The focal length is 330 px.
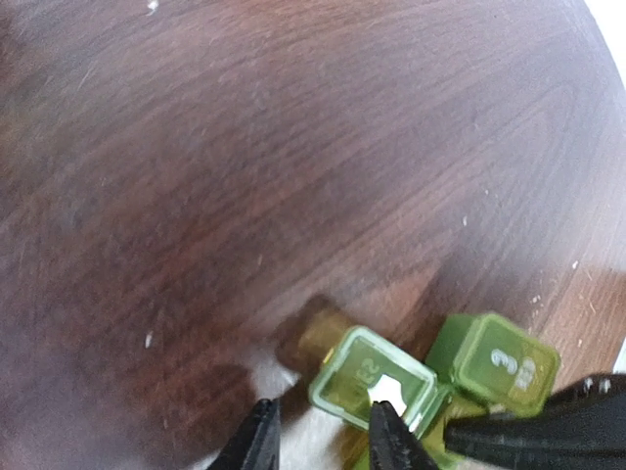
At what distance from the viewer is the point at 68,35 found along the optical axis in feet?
0.239

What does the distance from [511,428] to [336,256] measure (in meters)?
0.086

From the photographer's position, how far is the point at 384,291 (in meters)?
0.118

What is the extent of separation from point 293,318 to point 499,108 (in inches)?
5.90

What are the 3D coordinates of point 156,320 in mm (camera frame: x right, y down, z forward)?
(-49, 22, 88)

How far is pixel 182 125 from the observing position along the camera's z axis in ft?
0.297

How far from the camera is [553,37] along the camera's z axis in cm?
19.3

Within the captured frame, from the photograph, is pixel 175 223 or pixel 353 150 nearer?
pixel 175 223

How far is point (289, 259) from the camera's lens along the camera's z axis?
0.341 ft

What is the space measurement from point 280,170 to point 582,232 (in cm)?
22.1

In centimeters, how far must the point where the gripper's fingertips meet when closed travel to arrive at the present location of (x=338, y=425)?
2.3

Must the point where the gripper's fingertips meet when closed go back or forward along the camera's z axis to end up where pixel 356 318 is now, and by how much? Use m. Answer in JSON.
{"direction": "forward", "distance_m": 0.020}

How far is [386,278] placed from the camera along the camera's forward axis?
118mm

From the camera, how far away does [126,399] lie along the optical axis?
0.270ft

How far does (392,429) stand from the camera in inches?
2.90

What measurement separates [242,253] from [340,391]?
0.052 m

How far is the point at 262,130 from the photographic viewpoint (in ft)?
0.330

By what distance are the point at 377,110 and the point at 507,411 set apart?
0.408 ft

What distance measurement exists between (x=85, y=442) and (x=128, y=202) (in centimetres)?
8.0

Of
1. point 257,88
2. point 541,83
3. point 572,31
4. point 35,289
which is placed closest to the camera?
point 35,289

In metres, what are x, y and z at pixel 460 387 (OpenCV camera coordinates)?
(0.049, 0.050, 0.103)

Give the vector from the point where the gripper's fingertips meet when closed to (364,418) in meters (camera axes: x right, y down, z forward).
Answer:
(0.013, 0.003, 0.002)

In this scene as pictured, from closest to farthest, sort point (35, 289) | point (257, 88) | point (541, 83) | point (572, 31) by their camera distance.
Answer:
point (35, 289)
point (257, 88)
point (541, 83)
point (572, 31)

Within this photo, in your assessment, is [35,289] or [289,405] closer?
[35,289]

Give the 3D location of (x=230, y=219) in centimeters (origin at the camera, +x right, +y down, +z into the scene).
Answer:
(-2.8, -0.8, 9.7)

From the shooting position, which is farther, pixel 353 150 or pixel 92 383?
pixel 353 150

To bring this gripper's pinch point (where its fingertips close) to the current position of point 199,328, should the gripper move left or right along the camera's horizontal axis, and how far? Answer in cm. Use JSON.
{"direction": "left", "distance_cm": 3.8}
